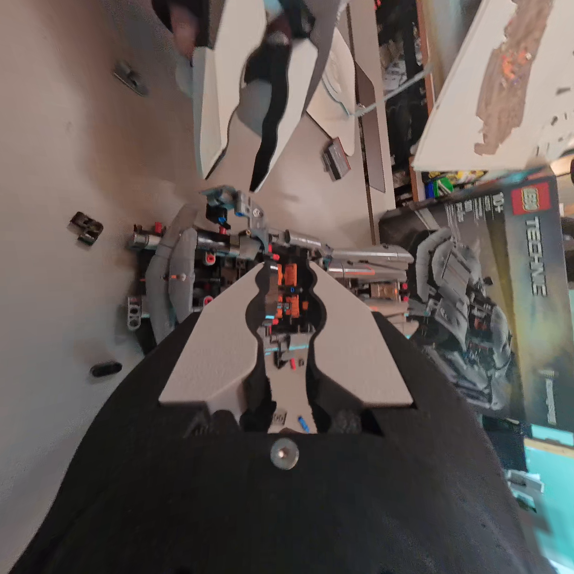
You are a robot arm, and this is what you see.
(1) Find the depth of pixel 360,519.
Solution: 4.1 cm
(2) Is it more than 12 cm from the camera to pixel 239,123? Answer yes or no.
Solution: yes
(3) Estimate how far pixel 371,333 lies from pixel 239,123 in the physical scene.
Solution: 27.2 cm
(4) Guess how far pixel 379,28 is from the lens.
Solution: 193.4 cm
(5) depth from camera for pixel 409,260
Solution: 29.0 cm
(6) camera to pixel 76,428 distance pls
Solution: 14.5 cm
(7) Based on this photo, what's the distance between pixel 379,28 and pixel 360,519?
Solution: 293.3 cm
